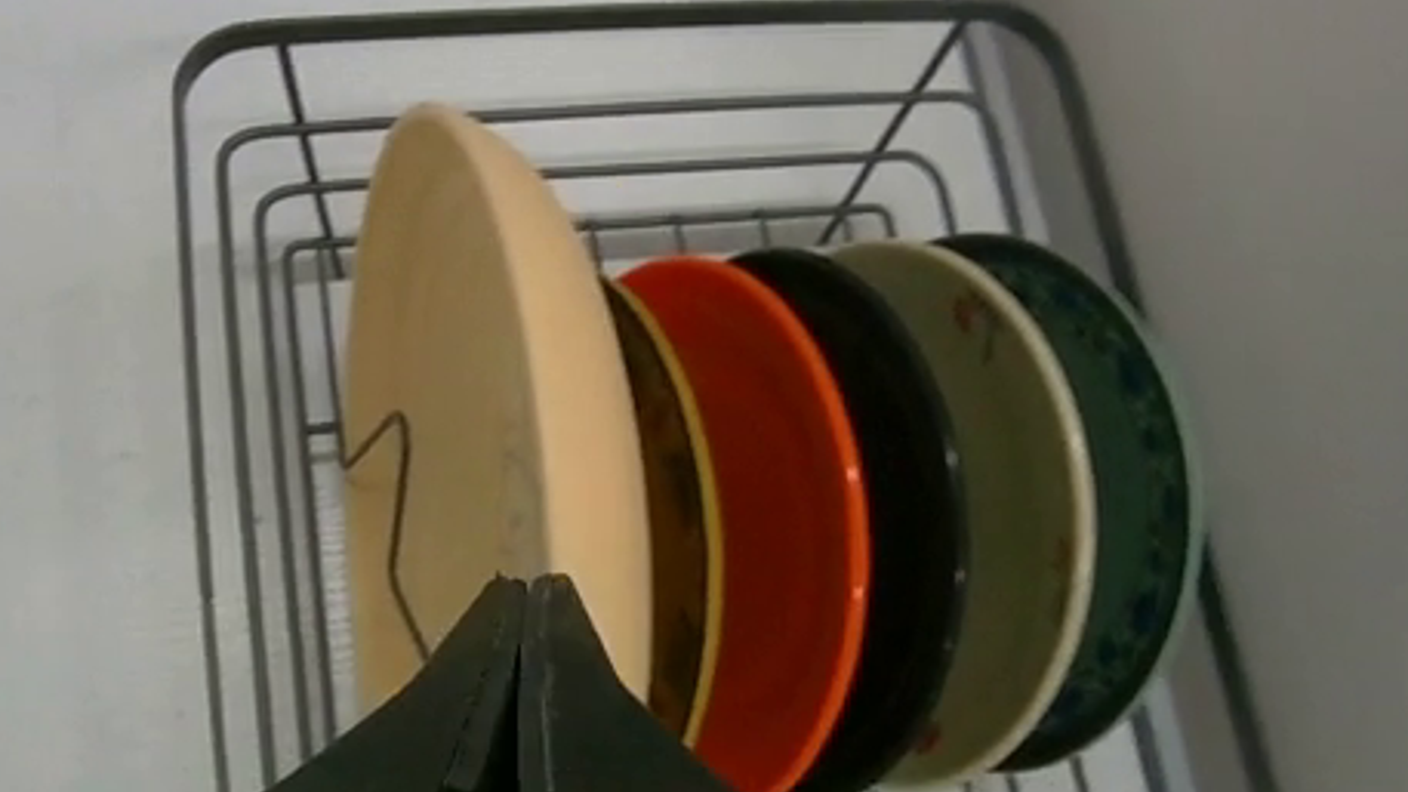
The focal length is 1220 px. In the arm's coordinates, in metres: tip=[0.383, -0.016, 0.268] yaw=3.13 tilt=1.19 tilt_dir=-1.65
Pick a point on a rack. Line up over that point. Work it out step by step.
Rack: at (599, 20)
Where the gripper would land: (435, 746)
Error right in the image ~ 0.038 m
Error up in the image ~ 0.196 m
Image right, in the arm's axes = (cos(yaw), sin(yaw)) = (cos(3.13), sin(3.13)) = (-1.000, 0.012)
Image up, in the arm's axes = (-sin(yaw), cos(yaw)) = (-0.012, -1.000)
Move = error right * image right + error up * image up = 0.038 * (-1.000, 0.012) + 0.196 * (-0.012, -1.000) = (-0.040, -0.196) m
Goal = tip + move = (0.383, -0.016) + (-0.040, -0.196) = (0.343, -0.212) m
Distance to move = sqrt((-0.040)**2 + (-0.196)**2) = 0.200 m
Lined up to begin with (within 0.02 m)? 0.200 >= 0.02, so no
